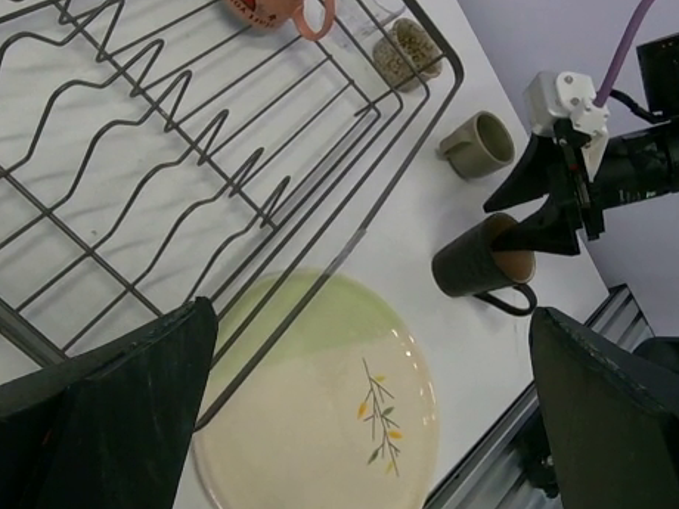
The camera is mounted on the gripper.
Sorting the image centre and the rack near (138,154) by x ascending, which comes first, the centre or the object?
The object.
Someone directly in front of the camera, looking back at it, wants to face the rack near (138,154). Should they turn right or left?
Right.
